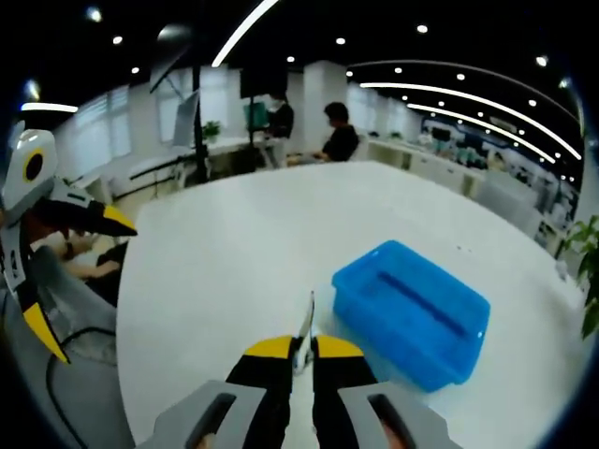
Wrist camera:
**Give the depth of the point at (x=224, y=311) relative to the camera.**
0.209 metres

**What is the distance between the point at (x=309, y=288) and the point at (x=460, y=250), measured point to point?**
0.341 metres

**How far off is the point at (x=309, y=288) from whoever took this picture?**
0.248 metres

**Quick one: depth of the point at (x=444, y=247)?**
0.333 metres

